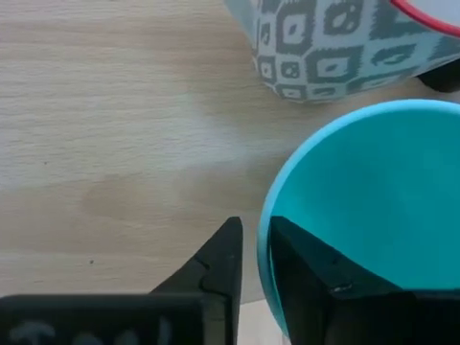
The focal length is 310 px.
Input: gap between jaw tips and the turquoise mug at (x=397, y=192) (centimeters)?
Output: 6.3
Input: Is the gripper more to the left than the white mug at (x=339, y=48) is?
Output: yep
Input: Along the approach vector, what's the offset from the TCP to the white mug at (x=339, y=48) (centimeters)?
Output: 1.6
